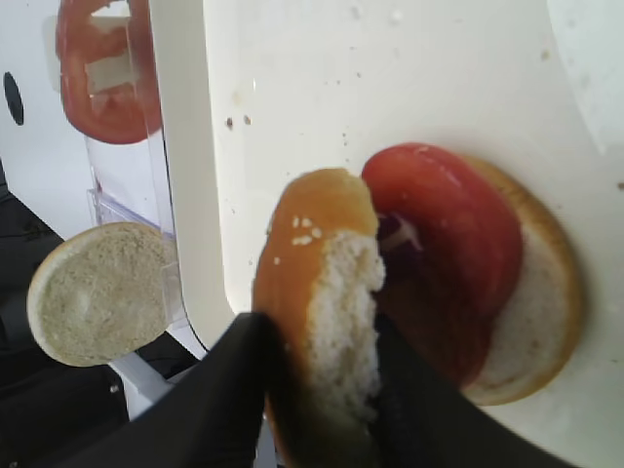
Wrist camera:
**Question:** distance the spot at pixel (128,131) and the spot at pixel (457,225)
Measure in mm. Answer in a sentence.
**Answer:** The actual distance between the spot at pixel (128,131) and the spot at pixel (457,225) is close to 198 millimeters.

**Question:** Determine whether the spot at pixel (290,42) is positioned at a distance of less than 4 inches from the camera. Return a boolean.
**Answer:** False

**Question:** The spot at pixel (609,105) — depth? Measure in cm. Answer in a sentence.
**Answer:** In camera coordinates, the spot at pixel (609,105) has a depth of 12.0 centimeters.

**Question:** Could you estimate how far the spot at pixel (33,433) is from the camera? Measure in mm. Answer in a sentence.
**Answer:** In camera coordinates, the spot at pixel (33,433) has a depth of 379 millimeters.

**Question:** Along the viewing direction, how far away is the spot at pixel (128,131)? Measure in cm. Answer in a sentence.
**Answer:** The spot at pixel (128,131) is at a depth of 26.1 centimeters.

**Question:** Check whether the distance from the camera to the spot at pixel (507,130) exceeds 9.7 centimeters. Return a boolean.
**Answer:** True

